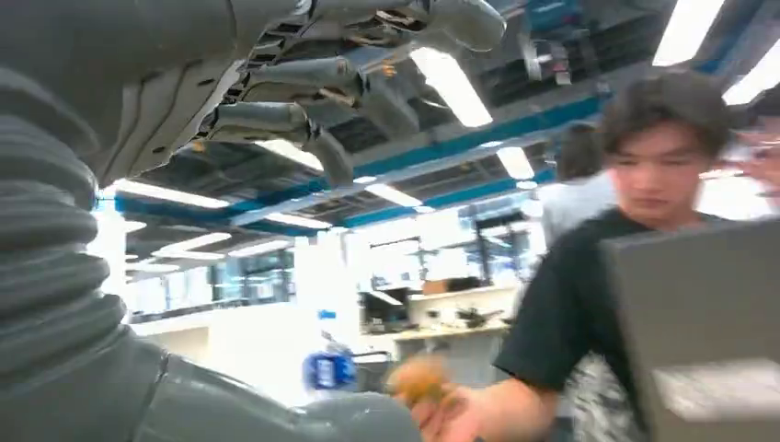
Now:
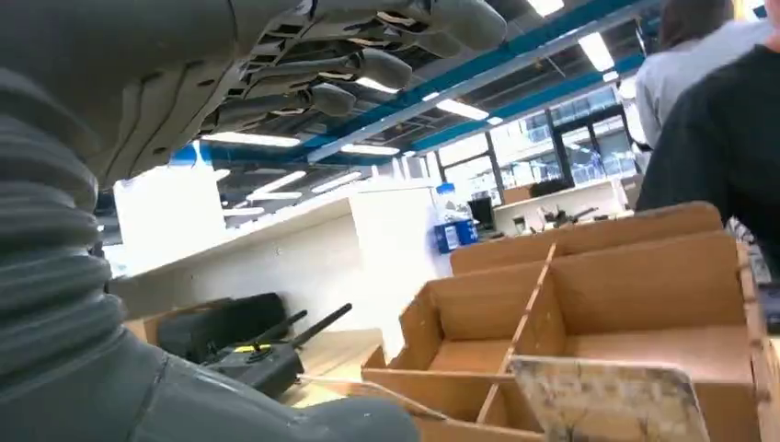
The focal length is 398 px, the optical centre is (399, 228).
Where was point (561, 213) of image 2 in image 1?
[472, 310]
